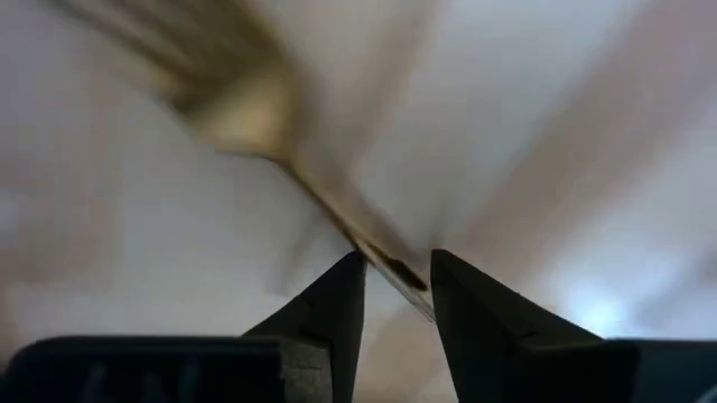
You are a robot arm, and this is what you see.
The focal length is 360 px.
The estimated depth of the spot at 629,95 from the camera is 3.3 inches.
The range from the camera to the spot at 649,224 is 4.3 inches.
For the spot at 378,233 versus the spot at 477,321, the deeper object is the spot at 378,233.
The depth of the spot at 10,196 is 3.4 inches.
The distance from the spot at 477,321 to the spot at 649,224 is 3.1 inches.
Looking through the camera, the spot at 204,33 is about 2.8 inches away.
